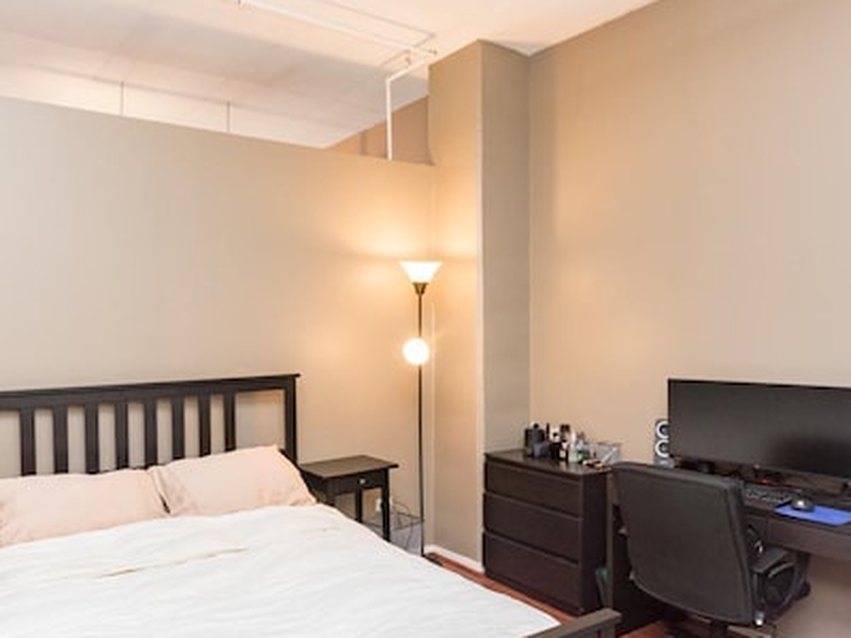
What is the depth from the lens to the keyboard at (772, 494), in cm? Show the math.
Edge pixels: (741, 487), (796, 494)
Physical size parallel to the image plane ≈ 23.8 cm
Size in pixels = √((796 - 741)² + (494 - 487)²) = 55 px
Focal length ≈ 680 px
Depth = focal length × physical size / size in pixels = 680 × 23.8 / 55 = 294.3 cm
